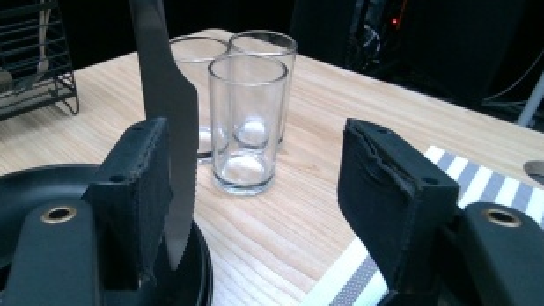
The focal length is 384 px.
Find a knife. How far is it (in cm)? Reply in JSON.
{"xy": [161, 90], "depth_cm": 15.0}
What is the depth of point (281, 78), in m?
0.286
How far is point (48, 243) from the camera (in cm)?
6.1
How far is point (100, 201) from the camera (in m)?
0.072
